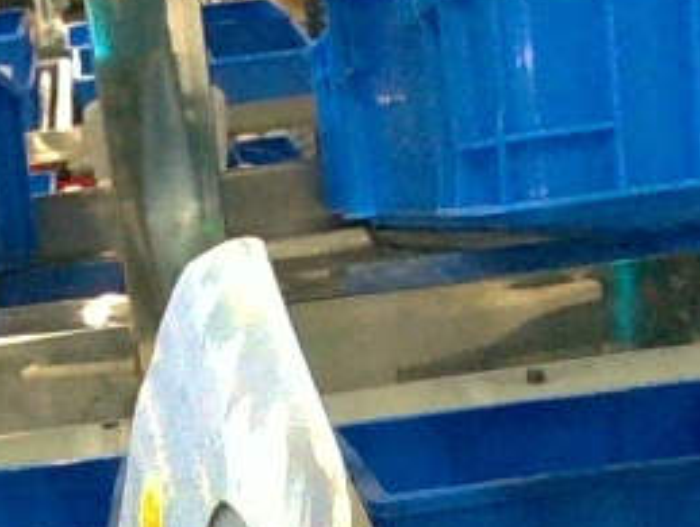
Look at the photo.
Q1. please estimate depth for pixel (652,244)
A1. 41.9 centimetres

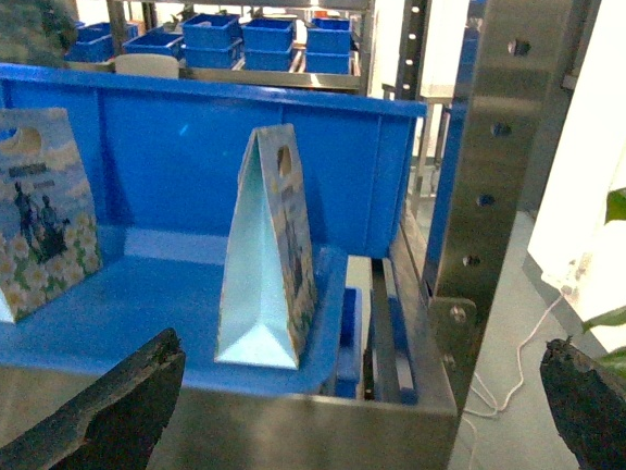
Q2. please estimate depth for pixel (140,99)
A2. 43.8 centimetres

